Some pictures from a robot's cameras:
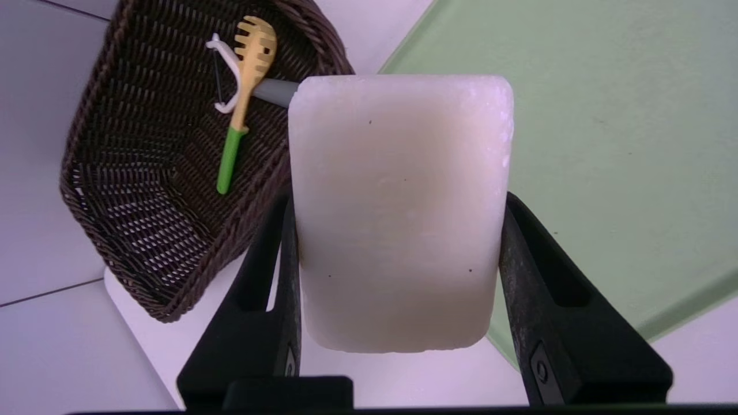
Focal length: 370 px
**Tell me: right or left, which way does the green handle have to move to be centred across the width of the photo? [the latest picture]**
Right.

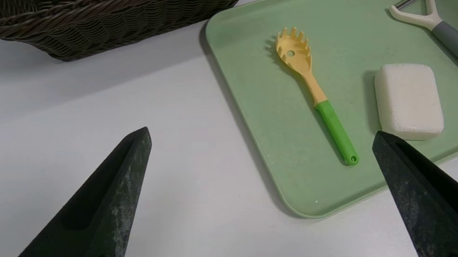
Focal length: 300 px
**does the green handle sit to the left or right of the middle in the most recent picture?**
Right.

